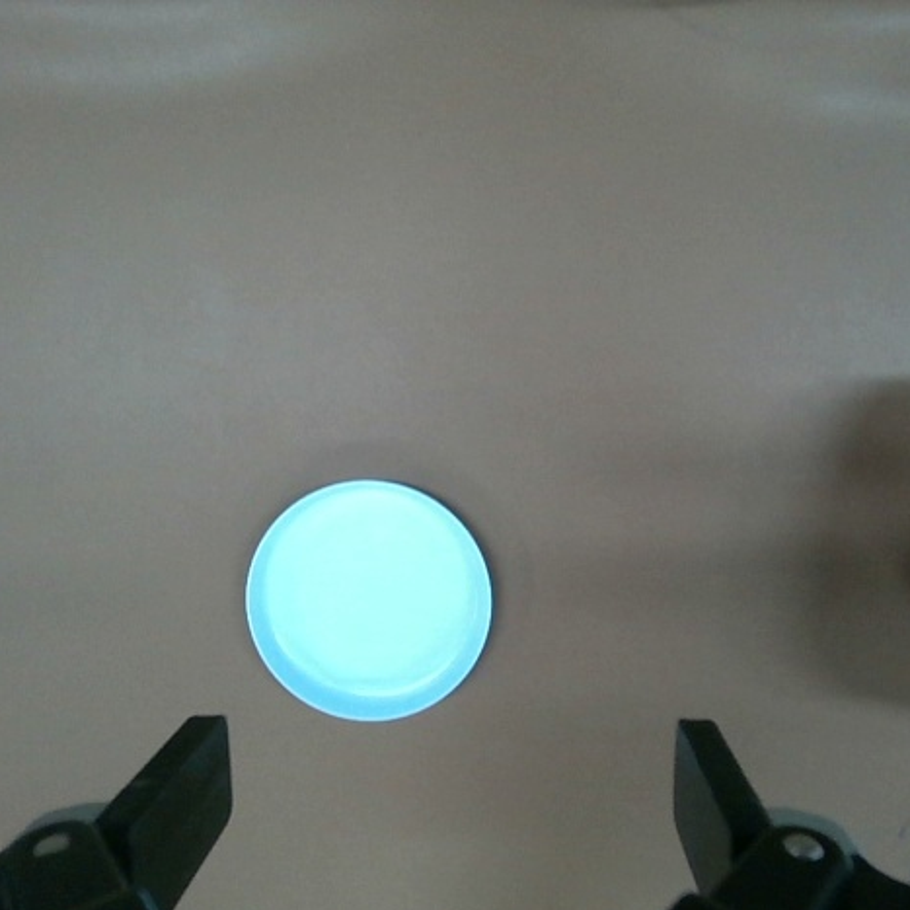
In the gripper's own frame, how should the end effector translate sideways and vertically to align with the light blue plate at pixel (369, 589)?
left by 9.2cm; down by 6.3cm
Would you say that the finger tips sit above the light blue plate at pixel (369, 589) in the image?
no
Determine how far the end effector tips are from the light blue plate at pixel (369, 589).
around 43.5cm
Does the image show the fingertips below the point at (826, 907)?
no
